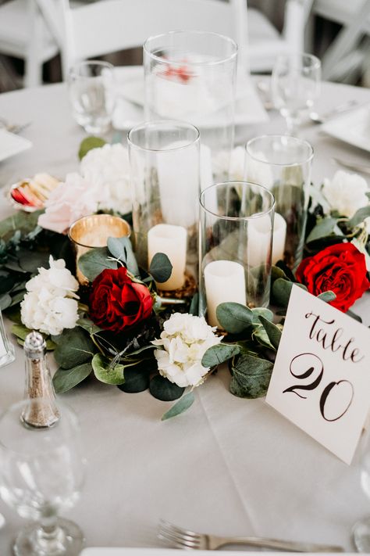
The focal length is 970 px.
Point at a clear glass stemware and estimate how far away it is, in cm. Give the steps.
Location: (295, 87)
Edge pixels: (289, 134), (300, 53)
Span in the image = sqrt((300 - 289)^2 + (134 - 53)^2) = 82 px
Actual span ≈ 12.5 cm
Depth = focal length * actual span / span in the image = 970 * 12.5 / 82 = 147.9 cm
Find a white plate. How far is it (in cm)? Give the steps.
Location: (135, 100)
Edge pixels: (116, 95), (265, 109)
Span in the image = sqrt((265 - 116)^2 + (109 - 95)^2) = 150 px
Actual span ≈ 23.5 cm
Depth = focal length * actual span / span in the image = 970 * 23.5 / 150 = 152.0 cm
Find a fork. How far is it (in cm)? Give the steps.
Location: (222, 541)
Edge pixels: (158, 535), (343, 550)
Span in the image = sqrt((343 - 158)^2 + (550 - 535)^2) = 186 px
Actual span ≈ 16.8 cm
Depth = focal length * actual span / span in the image = 970 * 16.8 / 186 = 87.6 cm
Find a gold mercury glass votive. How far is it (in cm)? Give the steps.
Location: (94, 235)
Edge pixels: (75, 254), (119, 217)
Span in the image = sqrt((119 - 75)^2 + (254 - 217)^2) = 57 px
Actual span ≈ 6.7 cm
Depth = focal length * actual span / span in the image = 970 * 6.7 / 57 = 114.0 cm
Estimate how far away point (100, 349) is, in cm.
102.1
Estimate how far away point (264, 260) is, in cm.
104.9
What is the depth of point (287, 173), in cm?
113.1
